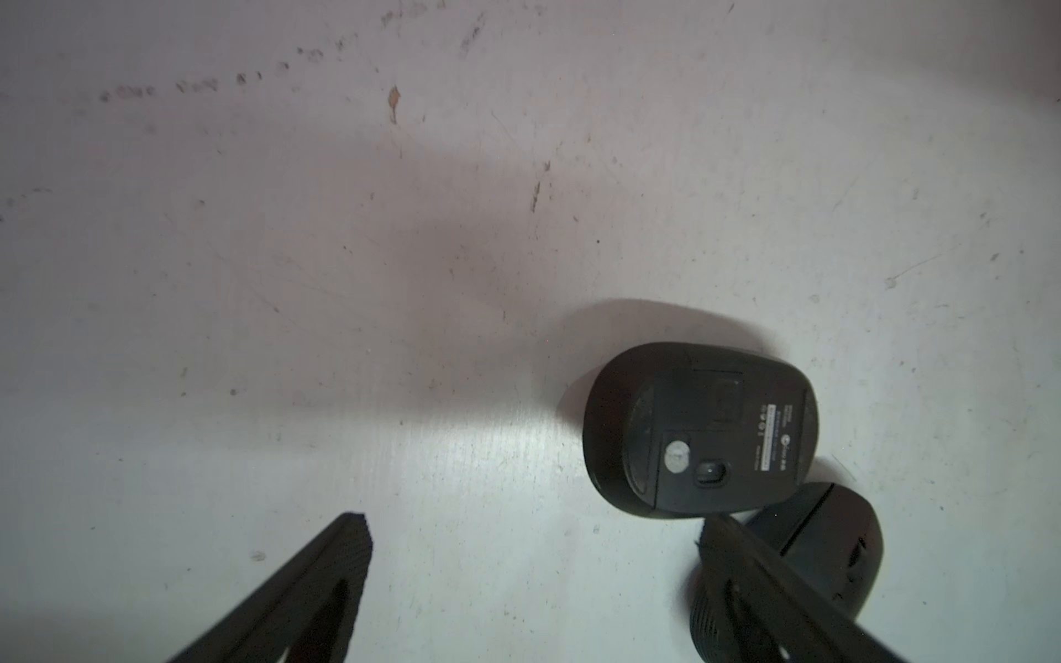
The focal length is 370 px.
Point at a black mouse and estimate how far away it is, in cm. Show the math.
Pixel: (702, 417)
Endpoints: (583, 430), (817, 430)
Size in pixels = 817 - 583 = 234 px
True size ≈ 8.9 cm
Depth = focal length * true size / size in pixels = 370 * 8.9 / 234 = 14.1 cm
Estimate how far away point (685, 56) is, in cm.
13.9
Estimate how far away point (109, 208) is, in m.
0.121
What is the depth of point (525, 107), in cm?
13.3
